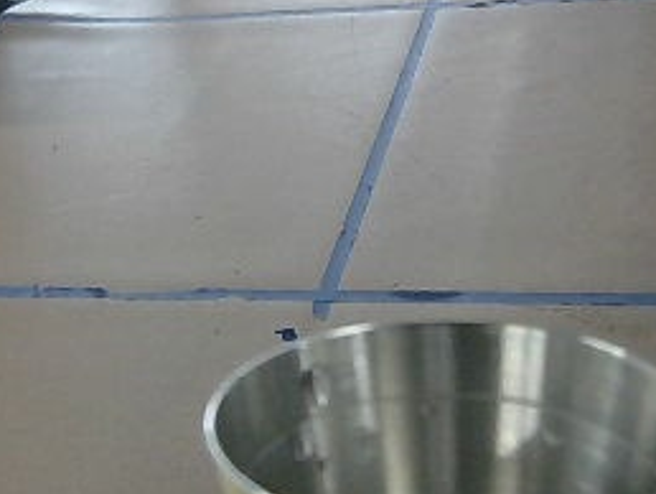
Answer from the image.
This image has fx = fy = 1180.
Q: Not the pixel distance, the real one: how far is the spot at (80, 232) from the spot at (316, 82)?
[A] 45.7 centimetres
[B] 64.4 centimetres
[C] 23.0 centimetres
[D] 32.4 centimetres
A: [C] 23.0 centimetres
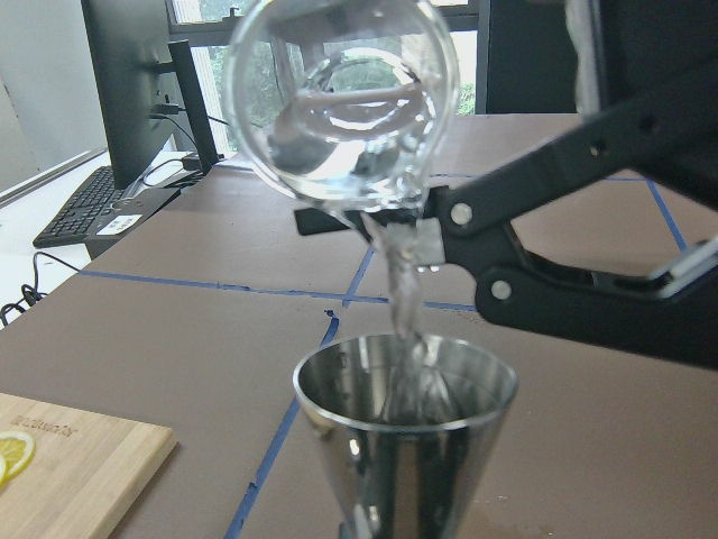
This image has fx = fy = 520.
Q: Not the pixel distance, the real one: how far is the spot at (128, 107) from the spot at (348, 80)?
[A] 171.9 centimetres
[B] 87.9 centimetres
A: [B] 87.9 centimetres
